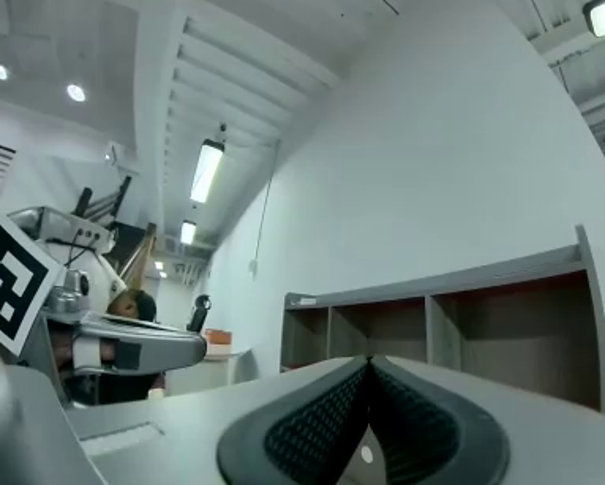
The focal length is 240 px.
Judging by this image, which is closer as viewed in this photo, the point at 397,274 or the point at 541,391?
the point at 541,391

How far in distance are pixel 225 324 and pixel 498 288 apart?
2438mm

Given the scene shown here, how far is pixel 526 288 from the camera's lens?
0.855 ft

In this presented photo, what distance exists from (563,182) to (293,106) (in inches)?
81.38

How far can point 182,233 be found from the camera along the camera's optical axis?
402.5 centimetres

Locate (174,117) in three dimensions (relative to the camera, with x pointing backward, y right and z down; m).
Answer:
(-2.179, -1.306, -1.185)

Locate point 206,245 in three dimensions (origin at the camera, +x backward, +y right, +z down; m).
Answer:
(-4.529, -1.803, 0.060)

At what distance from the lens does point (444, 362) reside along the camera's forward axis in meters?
0.34

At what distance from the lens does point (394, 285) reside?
56.5cm

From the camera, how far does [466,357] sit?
14.26 inches

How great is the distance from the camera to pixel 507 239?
0.35 metres

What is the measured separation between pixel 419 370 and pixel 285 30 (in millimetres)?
1794

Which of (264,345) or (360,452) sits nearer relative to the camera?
(360,452)

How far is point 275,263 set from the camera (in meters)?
1.46

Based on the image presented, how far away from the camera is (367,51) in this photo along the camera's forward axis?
1191mm

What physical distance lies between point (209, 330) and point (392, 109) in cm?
163.4

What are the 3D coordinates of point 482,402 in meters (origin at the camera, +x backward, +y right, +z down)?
(-0.052, 0.053, 0.052)

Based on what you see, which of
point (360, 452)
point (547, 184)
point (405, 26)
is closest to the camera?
point (547, 184)

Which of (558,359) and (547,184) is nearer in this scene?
(558,359)

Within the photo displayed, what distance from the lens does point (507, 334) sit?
0.31 metres

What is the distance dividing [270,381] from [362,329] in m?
0.61

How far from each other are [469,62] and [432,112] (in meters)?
0.21

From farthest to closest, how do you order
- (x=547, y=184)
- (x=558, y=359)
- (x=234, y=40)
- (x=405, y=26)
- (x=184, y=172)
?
(x=184, y=172) > (x=234, y=40) > (x=405, y=26) > (x=547, y=184) > (x=558, y=359)
